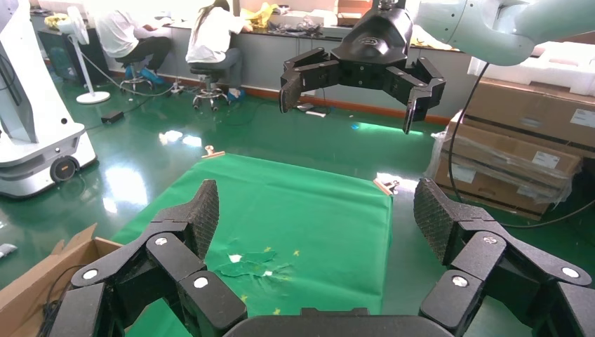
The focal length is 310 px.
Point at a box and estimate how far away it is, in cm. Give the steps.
Position in the image: (542, 115)
Edges: (528, 142), (543, 85)
Span in the image = sqrt((543 - 528)^2 + (142 - 85)^2) = 59 px
Physical span: about 31.6 cm
Depth = focal length * physical span / span in the image = 310 * 31.6 / 59 = 166.0 cm
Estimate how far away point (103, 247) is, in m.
0.60
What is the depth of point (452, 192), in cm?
201.7
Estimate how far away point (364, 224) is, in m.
0.74
